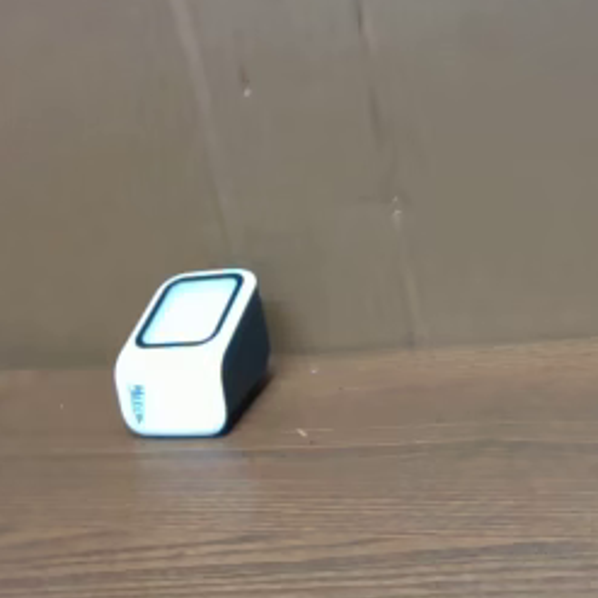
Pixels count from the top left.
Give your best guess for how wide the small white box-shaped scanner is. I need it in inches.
4.4 in.
